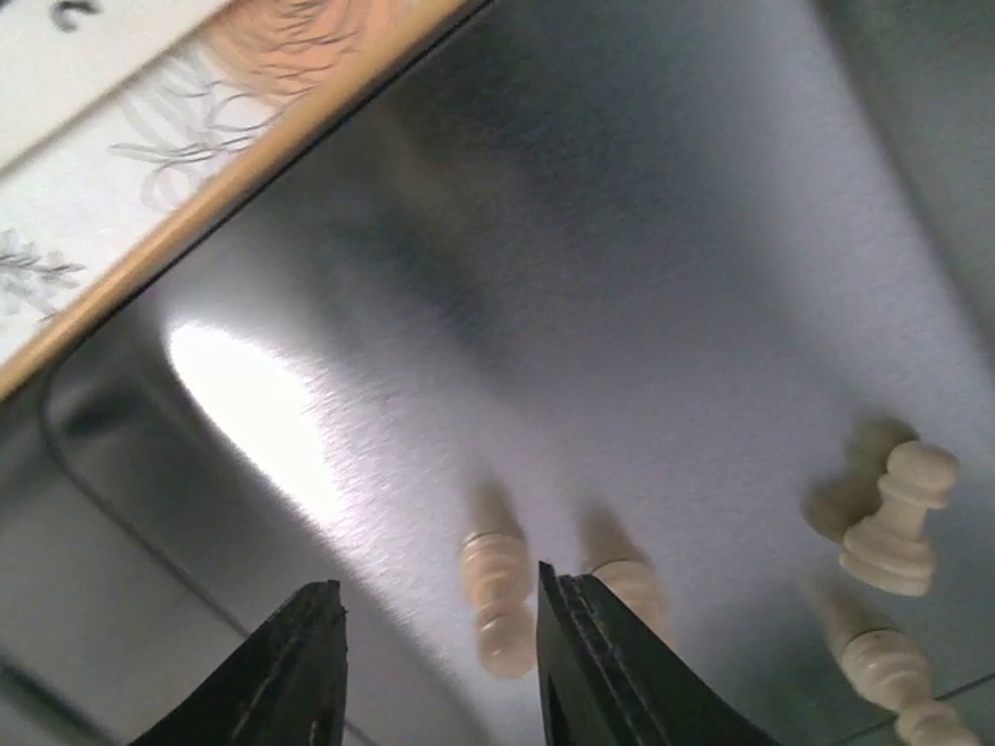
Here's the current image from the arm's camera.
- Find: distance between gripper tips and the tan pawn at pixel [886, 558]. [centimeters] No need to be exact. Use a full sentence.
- The distance from the fingertips to the tan pawn at pixel [886, 558] is 10 centimeters.
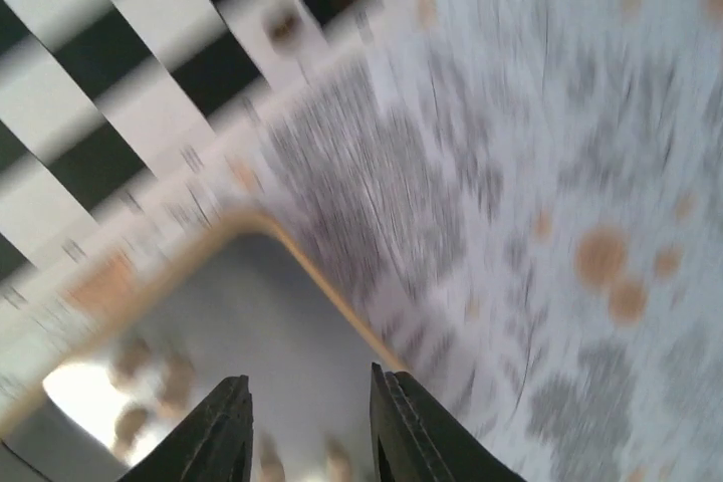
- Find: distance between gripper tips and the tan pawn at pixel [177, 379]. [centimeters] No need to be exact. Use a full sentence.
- The distance from the fingertips to the tan pawn at pixel [177, 379] is 16 centimeters.
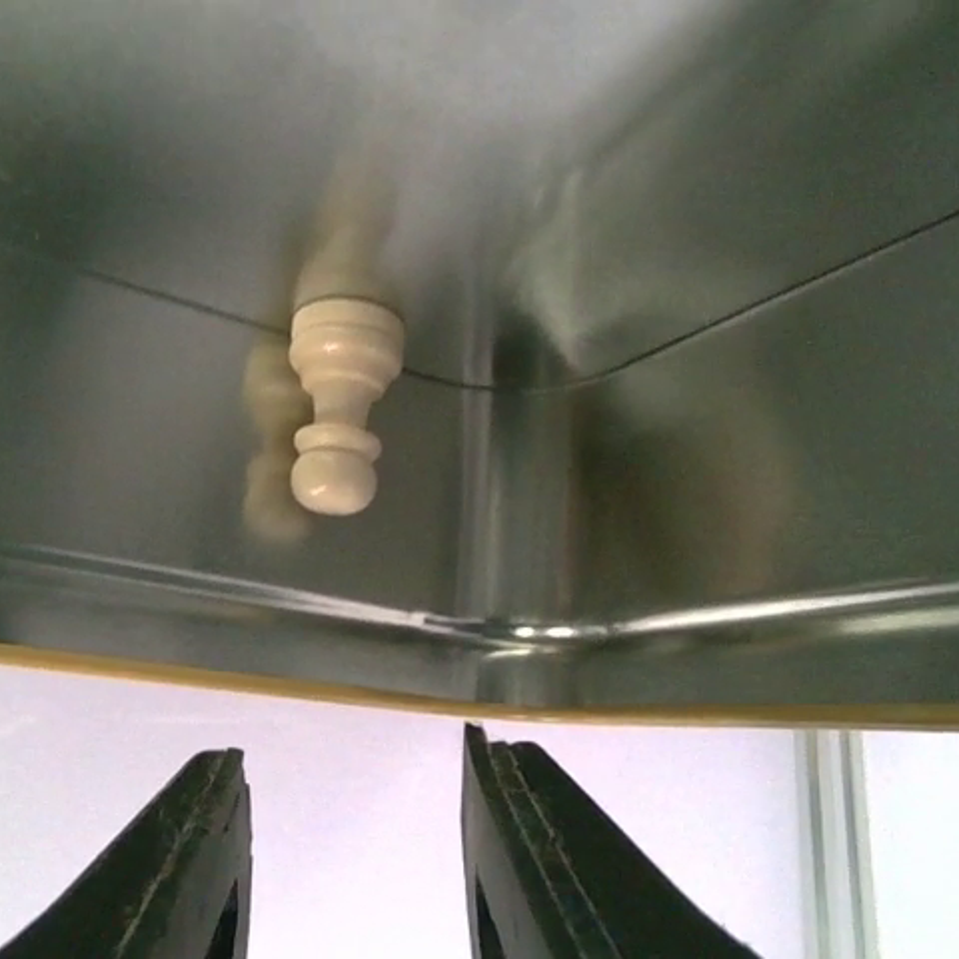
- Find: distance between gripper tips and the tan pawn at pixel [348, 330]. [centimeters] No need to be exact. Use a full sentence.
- The distance from the fingertips to the tan pawn at pixel [348, 330] is 6 centimeters.
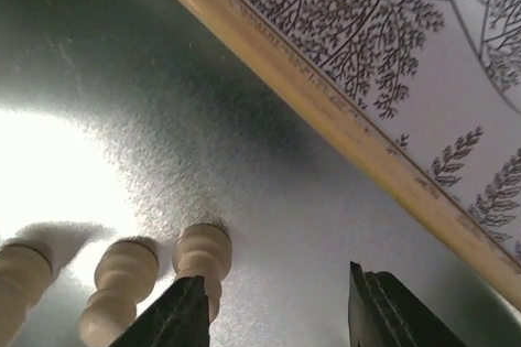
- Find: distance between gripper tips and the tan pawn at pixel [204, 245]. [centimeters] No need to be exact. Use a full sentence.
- The distance from the fingertips to the tan pawn at pixel [204, 245] is 4 centimeters.
